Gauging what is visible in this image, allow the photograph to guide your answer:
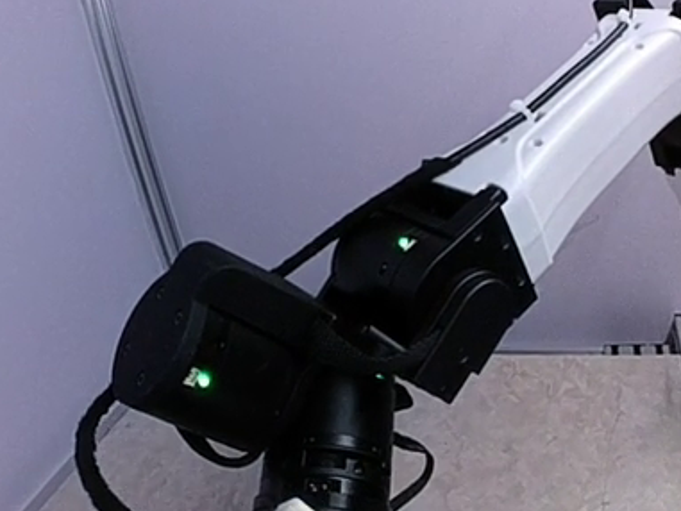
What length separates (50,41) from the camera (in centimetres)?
73.4

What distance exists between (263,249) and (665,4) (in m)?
0.634

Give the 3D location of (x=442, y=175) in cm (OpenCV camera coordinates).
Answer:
(4.7, -3.7, 28.8)

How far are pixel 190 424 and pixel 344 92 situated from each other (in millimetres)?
616

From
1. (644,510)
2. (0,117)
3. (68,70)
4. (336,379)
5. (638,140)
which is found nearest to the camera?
(336,379)

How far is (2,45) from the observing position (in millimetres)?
661

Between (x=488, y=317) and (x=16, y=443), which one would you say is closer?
(x=488, y=317)

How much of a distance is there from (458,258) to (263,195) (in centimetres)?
64.6

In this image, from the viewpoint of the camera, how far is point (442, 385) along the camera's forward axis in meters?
0.259

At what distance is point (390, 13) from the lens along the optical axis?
709mm

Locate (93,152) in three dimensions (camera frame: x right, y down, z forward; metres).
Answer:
(-0.338, -0.142, 0.817)

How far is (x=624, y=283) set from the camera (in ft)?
2.515

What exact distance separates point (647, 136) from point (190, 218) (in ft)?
2.463

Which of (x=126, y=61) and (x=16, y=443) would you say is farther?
(x=126, y=61)

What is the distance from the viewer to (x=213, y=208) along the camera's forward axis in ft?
3.019

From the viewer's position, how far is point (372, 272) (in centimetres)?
27.9

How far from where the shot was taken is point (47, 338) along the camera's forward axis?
28.65 inches

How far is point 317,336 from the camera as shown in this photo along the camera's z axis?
237 mm

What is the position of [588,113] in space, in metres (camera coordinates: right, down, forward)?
(0.118, -0.067, 0.280)

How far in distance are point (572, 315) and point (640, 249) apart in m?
0.131

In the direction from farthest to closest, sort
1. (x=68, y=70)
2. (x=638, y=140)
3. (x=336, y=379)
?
(x=68, y=70)
(x=638, y=140)
(x=336, y=379)

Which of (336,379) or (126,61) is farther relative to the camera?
(126,61)

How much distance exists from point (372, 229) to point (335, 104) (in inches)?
20.57
